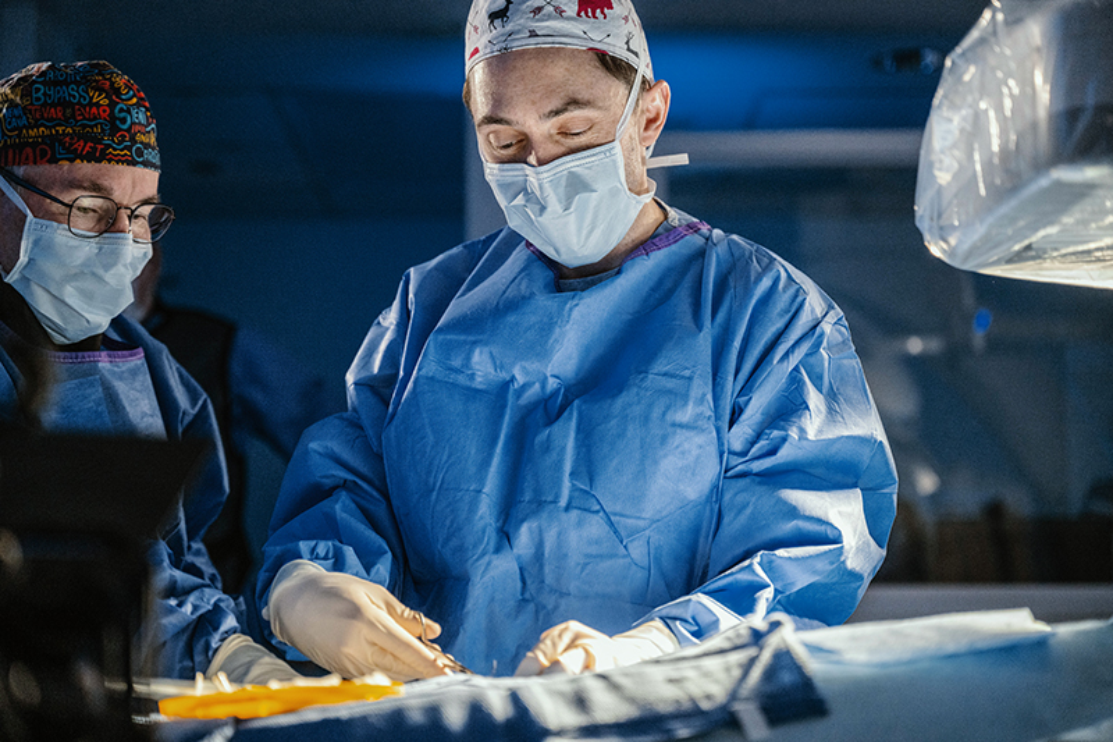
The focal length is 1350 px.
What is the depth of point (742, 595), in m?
1.14
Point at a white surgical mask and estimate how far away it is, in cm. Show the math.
Location: (572, 198)
Edge pixels: (511, 227), (651, 181)
Apparent span = √((651 − 511)² + (227 − 181)²) = 147 px
Actual span ≈ 14.5 cm
Depth = focal length × actual span / apparent span = 1350 × 14.5 / 147 = 133.2 cm
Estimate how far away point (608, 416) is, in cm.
124.9
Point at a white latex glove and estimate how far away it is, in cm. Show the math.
Location: (349, 624)
Edge pixels: (270, 590), (448, 671)
Apparent span = √((448 − 270)² + (671 − 590)²) = 196 px
Actual span ≈ 16.9 cm
Depth = focal length × actual span / apparent span = 1350 × 16.9 / 196 = 116.4 cm
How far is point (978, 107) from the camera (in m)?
0.97
